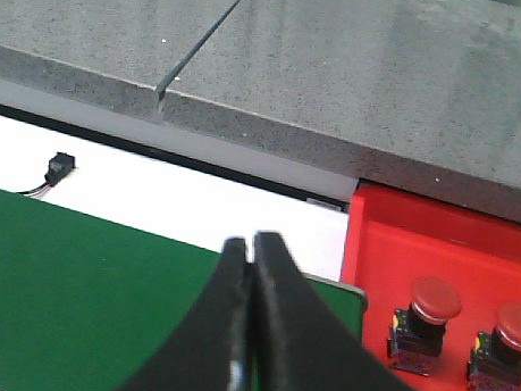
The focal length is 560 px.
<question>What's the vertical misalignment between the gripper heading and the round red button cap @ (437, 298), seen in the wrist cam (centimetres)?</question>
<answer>down by 19.5 centimetres</answer>
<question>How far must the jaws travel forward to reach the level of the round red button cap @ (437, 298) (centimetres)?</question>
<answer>roughly 24.9 centimetres</answer>
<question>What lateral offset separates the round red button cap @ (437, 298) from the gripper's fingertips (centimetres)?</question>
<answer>right by 13.5 centimetres</answer>
